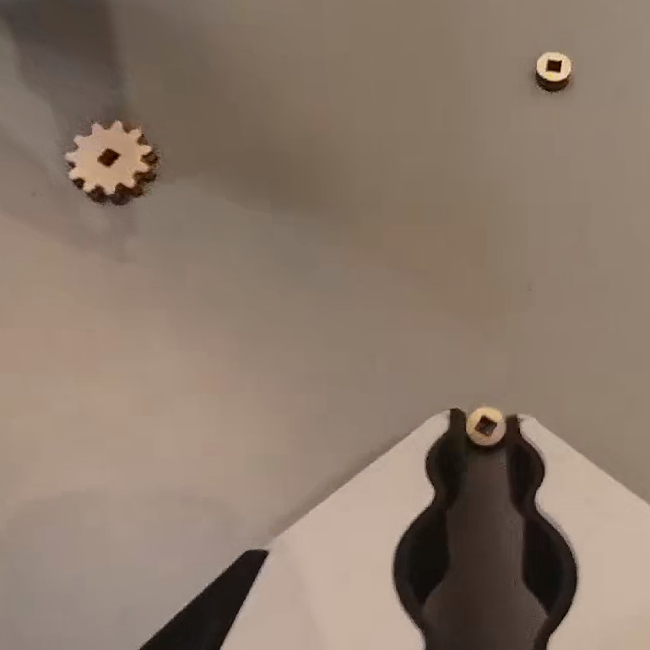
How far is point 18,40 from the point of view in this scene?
0.220m

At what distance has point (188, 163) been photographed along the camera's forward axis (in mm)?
195

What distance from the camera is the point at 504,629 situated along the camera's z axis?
129 mm

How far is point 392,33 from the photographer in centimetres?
20.2

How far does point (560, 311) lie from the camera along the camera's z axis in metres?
0.159

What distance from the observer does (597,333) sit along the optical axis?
0.155 m
